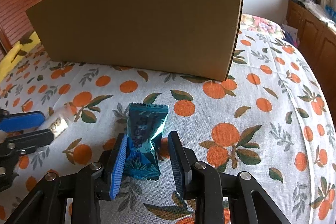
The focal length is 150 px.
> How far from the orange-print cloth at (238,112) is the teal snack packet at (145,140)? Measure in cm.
around 9.6 cm
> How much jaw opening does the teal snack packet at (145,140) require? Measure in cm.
around 2.5 cm
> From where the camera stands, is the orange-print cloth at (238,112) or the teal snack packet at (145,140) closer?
the teal snack packet
